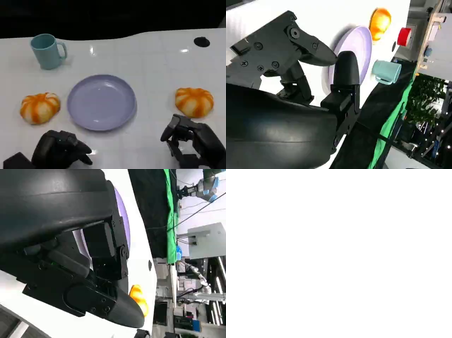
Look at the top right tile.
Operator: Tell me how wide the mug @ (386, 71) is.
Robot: 111 mm
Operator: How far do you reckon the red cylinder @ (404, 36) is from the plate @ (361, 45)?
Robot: 454 mm
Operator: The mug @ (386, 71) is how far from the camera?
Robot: 539 mm
